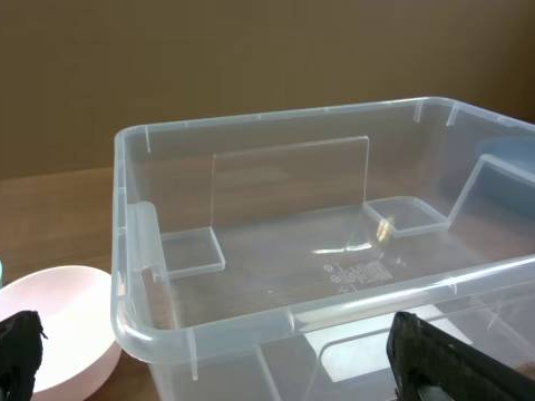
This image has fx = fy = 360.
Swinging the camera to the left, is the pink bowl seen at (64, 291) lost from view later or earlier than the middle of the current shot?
later
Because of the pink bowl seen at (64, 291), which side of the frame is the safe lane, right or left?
right
